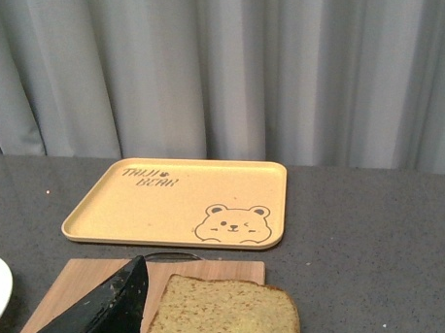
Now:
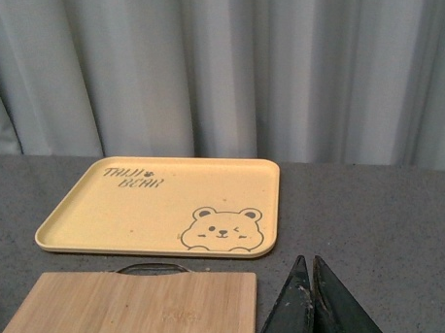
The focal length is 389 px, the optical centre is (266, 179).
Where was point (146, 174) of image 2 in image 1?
[161, 174]
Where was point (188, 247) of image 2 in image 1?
[202, 239]
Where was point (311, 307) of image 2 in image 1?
on the gripper
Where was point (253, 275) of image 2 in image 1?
[261, 264]
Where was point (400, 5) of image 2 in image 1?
[400, 19]
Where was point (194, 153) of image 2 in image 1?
[207, 156]
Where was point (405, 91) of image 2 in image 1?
[405, 99]
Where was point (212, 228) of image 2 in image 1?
[223, 223]
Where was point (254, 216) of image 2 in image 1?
[262, 212]
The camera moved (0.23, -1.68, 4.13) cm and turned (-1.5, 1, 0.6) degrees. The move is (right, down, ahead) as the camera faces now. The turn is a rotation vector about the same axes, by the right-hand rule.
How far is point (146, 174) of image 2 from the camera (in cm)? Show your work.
In image 1: (161, 174)
Lens distortion: small
With the camera's turn undone = (161, 174) rotated by (1.5, -1, -0.6) degrees = (154, 165)
Parallax in y = 165 − 174 = -9 px, too small to triangulate
Estimated depth ≈ 64.1 cm
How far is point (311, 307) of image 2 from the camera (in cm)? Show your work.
In image 1: it moves with the camera, so can't triangulate
Estimated depth ≈ 7.9 cm
